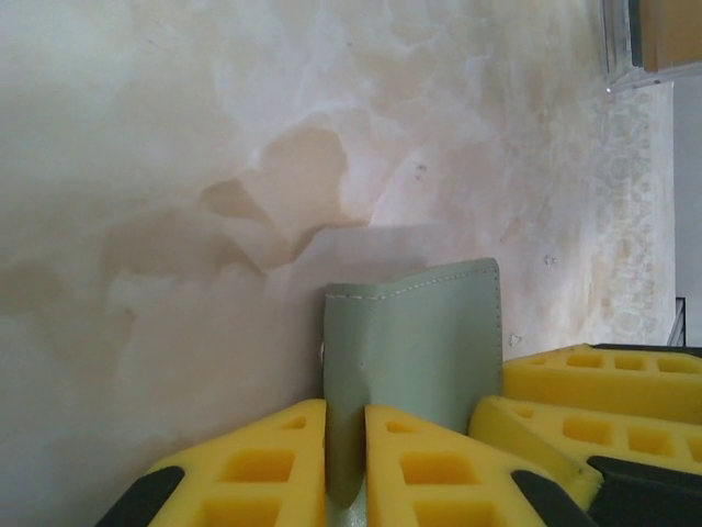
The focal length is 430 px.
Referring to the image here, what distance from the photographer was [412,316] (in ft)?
0.344

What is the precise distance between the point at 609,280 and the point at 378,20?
0.266 metres

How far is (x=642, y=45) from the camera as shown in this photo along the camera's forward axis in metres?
0.274

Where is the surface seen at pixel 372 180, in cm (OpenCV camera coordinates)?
(0.7, -2.3, 11.3)

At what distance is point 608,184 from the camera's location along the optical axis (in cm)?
28.9

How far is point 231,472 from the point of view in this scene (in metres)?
0.069

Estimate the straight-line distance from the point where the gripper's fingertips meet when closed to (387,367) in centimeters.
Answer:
1.5

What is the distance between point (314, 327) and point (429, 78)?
84 millimetres

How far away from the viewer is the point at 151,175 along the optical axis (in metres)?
0.072

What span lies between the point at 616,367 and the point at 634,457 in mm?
52

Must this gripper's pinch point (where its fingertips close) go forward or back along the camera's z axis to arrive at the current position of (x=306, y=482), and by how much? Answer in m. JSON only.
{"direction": "back", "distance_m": 0.033}

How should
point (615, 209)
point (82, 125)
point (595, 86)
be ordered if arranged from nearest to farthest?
point (82, 125) < point (595, 86) < point (615, 209)

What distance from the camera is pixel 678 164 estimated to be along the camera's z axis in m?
0.548

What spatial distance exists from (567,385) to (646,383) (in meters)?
0.020

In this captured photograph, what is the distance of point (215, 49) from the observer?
0.261 feet

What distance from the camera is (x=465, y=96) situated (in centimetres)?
14.7

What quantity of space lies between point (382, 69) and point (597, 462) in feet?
0.345

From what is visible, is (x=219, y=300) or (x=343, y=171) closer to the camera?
(x=219, y=300)

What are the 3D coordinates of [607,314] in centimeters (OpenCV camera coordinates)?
(18.2, 3.3, 29.5)

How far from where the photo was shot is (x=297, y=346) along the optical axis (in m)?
0.096

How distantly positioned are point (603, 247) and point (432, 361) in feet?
0.755

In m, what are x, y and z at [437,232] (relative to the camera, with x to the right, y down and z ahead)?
(0.029, -0.011, 0.136)

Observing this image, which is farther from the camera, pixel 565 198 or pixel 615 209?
pixel 615 209

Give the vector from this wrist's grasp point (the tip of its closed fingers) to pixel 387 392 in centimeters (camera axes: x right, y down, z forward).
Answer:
(0.9, -0.6, 0.3)

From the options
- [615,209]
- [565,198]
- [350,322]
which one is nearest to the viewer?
[350,322]

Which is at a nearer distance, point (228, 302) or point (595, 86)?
point (228, 302)

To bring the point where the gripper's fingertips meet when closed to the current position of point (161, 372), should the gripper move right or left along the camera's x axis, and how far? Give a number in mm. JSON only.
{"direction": "left", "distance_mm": 32}
